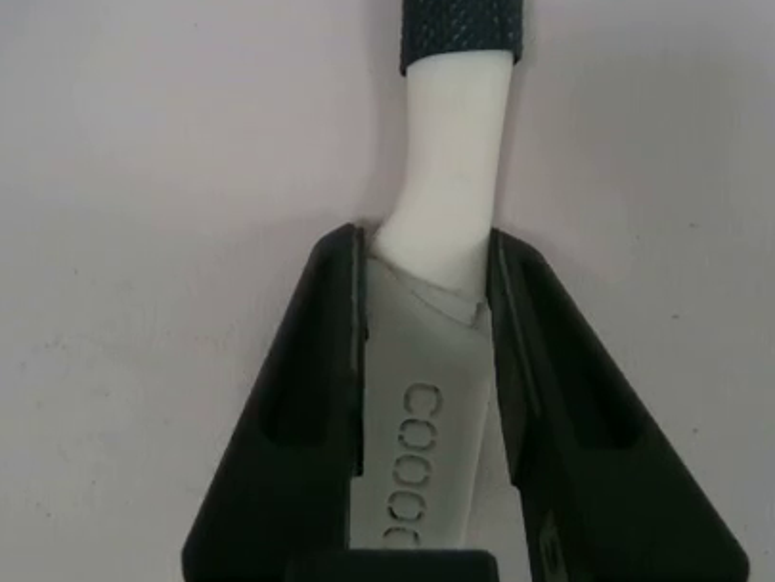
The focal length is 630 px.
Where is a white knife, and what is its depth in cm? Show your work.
Pixel: (452, 131)
Endpoints: (377, 233), (486, 242)
Size in the image = √((486 − 377)² + (242 − 233)²) = 109 px
Actual size ≈ 2.2 cm
Distance from the camera = focal length × actual size / size in the image = 630 × 2.2 / 109 = 12.7 cm
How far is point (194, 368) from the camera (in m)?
0.138
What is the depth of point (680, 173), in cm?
14.3
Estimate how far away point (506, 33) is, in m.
0.123
